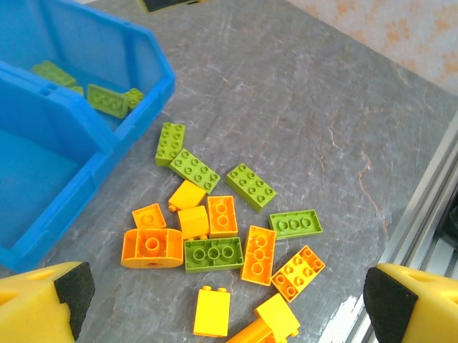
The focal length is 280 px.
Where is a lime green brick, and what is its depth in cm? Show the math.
Pixel: (172, 132)
Opposite edges: (158, 142), (182, 147)
Size in the image = sqrt((182 - 158)**2 + (147 - 142)**2) = 25 px
Actual size ~ 3.3 cm
Depth = focal length * actual size / size in the image = 280 * 3.3 / 25 = 37.0 cm
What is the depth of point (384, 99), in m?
0.549
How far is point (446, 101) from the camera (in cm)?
57.6
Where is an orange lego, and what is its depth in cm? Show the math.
Pixel: (260, 244)
Opposite edges: (255, 282), (263, 228)
Size in the image = sqrt((263 - 255)**2 + (282 - 228)**2) = 55 px
Actual size ~ 6.2 cm
Depth = focal length * actual size / size in the image = 280 * 6.2 / 55 = 31.6 cm
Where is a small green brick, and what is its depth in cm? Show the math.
Pixel: (242, 180)
Opposite edges: (232, 171), (267, 202)
Size in the image = sqrt((267 - 232)**2 + (202 - 171)**2) = 47 px
Actual size ~ 6.4 cm
Depth = focal length * actual size / size in the image = 280 * 6.4 / 47 = 38.1 cm
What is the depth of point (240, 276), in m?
0.305
